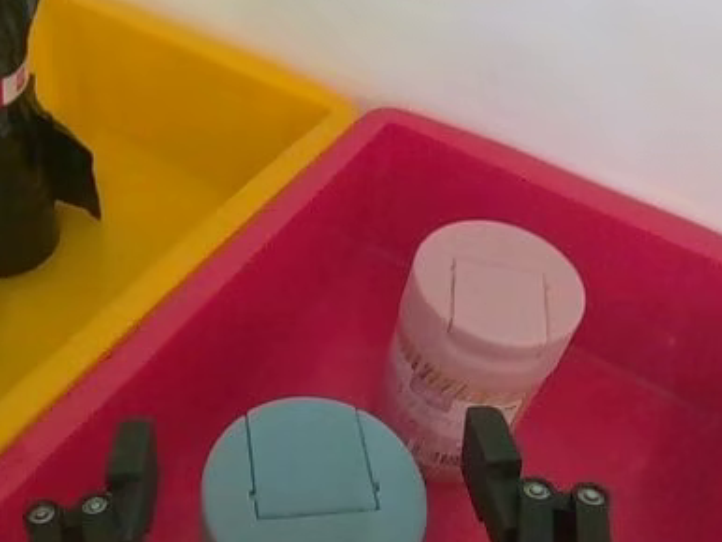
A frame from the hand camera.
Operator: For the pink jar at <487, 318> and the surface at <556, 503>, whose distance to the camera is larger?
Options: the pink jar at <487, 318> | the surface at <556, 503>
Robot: the pink jar at <487, 318>
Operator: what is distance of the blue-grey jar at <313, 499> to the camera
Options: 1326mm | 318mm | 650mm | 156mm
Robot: 156mm
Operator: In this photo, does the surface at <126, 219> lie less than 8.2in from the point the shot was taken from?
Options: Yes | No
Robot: No
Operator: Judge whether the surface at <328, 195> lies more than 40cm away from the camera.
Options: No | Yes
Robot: No
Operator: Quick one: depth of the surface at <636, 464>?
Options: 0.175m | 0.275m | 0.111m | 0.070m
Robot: 0.275m
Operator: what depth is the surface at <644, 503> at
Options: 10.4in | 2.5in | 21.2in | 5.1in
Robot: 10.4in
